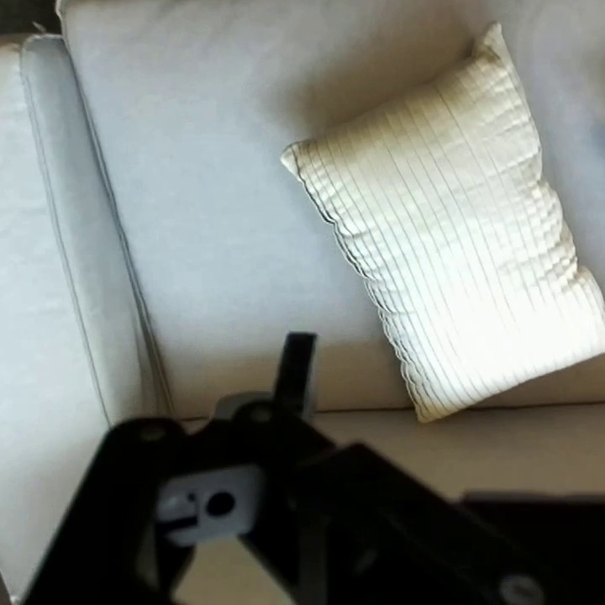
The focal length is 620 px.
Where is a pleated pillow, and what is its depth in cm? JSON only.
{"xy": [430, 192], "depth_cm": 68.5}
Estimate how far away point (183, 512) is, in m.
0.112
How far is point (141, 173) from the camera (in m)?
0.809
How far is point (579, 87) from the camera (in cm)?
75.1
